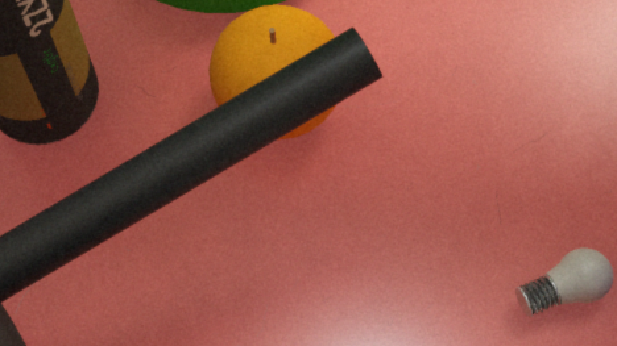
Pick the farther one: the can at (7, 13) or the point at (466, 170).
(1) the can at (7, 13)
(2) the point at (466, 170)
(2)
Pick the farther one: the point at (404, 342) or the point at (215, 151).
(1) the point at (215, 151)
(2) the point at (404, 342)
(2)
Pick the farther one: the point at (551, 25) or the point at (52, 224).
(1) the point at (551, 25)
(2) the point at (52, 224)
(1)
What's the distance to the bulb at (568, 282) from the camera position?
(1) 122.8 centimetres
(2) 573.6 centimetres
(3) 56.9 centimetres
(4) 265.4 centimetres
(3)
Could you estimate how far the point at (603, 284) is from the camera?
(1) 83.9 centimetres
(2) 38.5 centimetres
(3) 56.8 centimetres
(3)
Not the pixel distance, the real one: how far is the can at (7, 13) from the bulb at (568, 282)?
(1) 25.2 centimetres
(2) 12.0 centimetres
(1)
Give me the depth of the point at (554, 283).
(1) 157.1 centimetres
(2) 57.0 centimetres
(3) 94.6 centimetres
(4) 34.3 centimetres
(2)
